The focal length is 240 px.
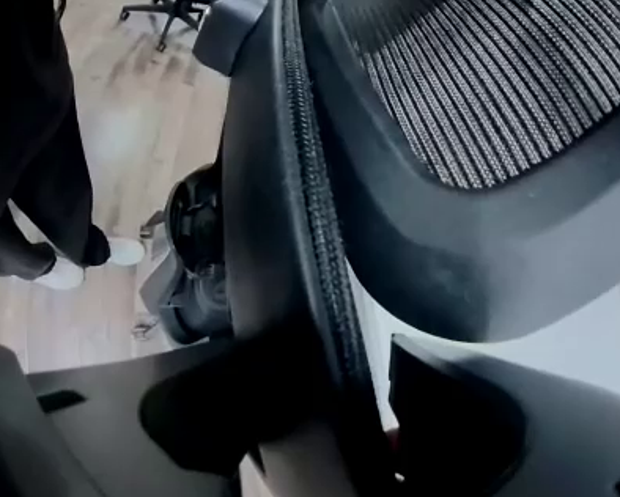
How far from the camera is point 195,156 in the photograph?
1.11 m

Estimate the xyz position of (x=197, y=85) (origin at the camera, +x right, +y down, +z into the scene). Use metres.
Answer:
(-0.708, -0.954, 1.191)

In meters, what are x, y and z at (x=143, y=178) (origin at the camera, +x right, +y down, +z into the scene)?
(-0.745, -0.290, 0.935)

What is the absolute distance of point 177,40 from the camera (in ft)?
3.75

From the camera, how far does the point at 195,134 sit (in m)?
1.13

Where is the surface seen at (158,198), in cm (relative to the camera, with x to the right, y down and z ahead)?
(-67.6, -20.3, 96.4)

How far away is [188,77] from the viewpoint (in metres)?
1.16

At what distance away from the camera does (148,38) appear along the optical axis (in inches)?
39.94

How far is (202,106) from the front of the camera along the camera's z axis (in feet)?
3.89

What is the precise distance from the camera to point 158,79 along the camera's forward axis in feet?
3.39

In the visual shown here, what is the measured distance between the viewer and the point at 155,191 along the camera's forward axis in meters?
0.96

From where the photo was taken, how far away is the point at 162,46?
3.416 ft
